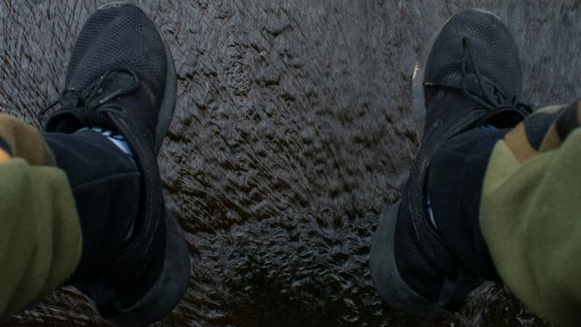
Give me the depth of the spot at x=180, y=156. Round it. Maybe 0.87 metres.
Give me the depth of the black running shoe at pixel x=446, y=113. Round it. Maybe 0.80 metres.
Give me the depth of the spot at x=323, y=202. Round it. Maybe 0.87 metres.
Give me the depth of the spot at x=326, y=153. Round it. Maybe 0.87 metres.
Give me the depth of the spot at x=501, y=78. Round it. Maybe 0.85 metres.
